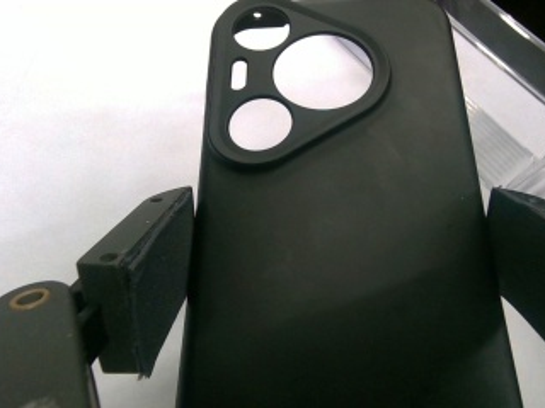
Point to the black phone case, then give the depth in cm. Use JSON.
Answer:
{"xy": [341, 255], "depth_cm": 8.9}

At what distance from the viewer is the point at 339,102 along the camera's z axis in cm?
27.9

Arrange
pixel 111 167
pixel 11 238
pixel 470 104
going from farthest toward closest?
pixel 470 104 > pixel 111 167 > pixel 11 238

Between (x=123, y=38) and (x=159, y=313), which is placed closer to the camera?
(x=159, y=313)

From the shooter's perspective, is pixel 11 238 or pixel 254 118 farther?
pixel 254 118

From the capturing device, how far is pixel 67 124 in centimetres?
19.7

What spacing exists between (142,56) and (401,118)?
0.662 ft

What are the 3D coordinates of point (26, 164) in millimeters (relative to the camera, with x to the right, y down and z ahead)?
(-113, -18, 179)

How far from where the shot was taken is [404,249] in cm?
8.7

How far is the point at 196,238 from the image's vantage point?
97 millimetres

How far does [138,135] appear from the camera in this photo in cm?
20.7

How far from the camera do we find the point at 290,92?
0.27 m

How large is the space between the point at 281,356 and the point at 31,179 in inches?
5.91

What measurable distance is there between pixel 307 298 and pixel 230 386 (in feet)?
0.09

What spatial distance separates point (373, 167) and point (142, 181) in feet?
0.44

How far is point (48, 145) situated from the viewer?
188 millimetres

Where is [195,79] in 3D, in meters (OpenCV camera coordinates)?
(-0.050, -0.082, 0.248)

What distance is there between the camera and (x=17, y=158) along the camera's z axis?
17.9 cm
